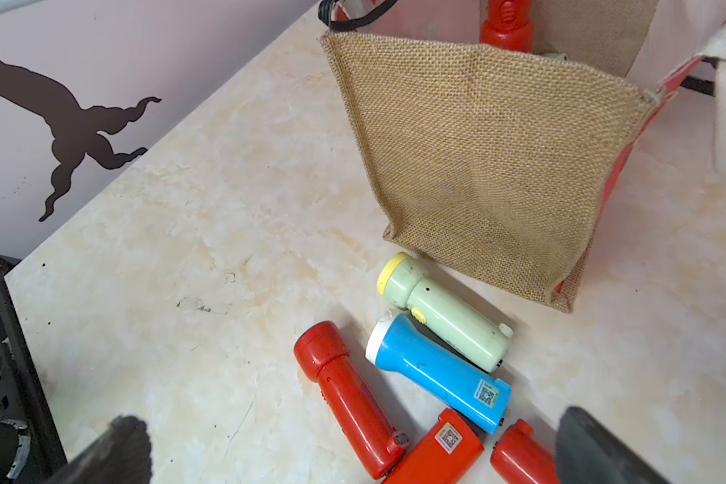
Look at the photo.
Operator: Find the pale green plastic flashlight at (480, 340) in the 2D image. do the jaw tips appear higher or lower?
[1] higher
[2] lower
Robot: 2
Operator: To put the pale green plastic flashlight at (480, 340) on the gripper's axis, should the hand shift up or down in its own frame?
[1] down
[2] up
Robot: 1
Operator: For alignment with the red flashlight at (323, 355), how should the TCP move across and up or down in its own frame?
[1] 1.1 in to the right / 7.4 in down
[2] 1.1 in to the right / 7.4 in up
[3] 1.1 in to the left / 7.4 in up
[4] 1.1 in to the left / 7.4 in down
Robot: 4
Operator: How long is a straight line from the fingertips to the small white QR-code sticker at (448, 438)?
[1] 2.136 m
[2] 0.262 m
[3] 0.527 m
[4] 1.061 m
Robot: 2
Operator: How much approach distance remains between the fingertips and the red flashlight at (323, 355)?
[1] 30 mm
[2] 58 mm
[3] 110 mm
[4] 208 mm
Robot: 4
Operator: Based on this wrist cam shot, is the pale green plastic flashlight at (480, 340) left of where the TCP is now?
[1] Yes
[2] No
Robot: 2
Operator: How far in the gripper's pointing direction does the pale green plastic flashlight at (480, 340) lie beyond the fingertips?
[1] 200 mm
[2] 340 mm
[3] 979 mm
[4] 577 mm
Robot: 1
